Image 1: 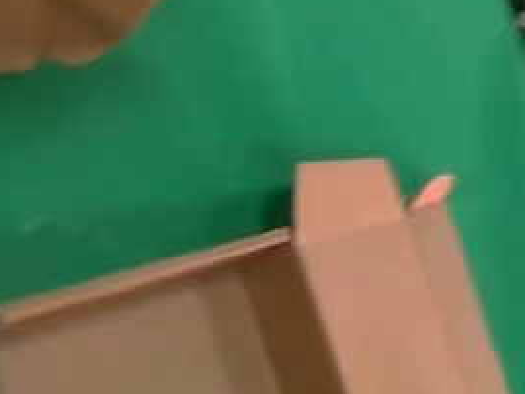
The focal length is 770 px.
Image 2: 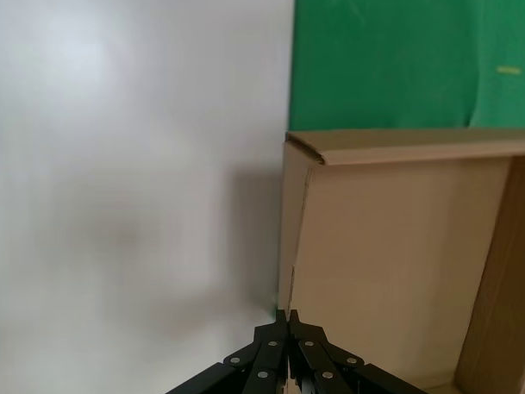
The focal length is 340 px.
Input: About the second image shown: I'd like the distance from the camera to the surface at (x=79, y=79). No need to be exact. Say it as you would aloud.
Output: Twenty-five centimetres.
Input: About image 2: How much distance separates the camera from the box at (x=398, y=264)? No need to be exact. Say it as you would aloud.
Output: Twenty-eight centimetres.
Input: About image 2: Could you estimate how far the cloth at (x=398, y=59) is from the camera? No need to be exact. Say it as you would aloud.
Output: Thirty-six centimetres.
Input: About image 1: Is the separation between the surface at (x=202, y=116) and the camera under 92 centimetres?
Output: Yes.
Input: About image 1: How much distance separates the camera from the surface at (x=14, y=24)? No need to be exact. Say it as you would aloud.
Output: Forty-two centimetres.
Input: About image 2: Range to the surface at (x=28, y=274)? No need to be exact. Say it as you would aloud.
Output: Twenty-six centimetres.
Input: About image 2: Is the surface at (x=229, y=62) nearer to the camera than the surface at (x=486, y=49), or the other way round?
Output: The surface at (x=229, y=62).
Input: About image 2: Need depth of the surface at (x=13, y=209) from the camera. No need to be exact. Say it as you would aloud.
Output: Twenty-five centimetres.
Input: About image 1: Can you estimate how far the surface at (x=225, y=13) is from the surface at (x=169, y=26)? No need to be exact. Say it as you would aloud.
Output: Five centimetres.
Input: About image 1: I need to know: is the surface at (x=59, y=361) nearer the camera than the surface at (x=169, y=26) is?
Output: Yes.
